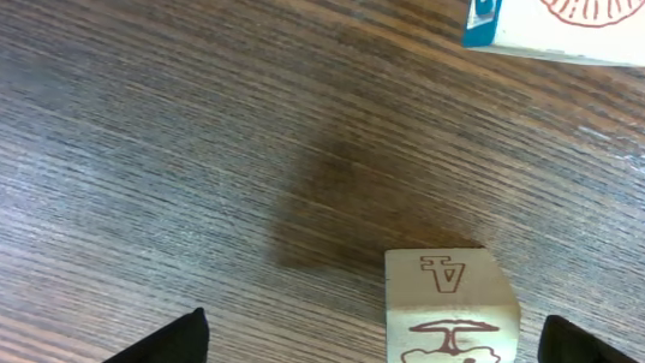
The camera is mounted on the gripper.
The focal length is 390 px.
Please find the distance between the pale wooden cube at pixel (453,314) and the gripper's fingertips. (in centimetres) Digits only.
2.1
